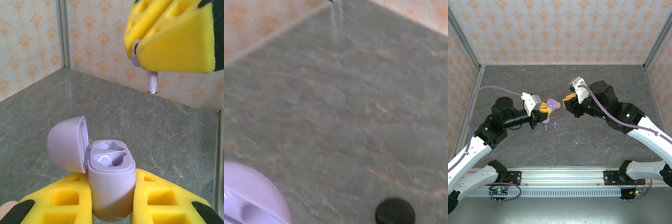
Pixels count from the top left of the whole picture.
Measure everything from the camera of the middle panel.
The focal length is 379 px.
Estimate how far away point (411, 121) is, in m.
0.58
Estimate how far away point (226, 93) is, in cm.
68.0
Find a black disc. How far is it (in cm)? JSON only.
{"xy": [394, 216], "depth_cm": 46.2}
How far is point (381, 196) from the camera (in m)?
0.51
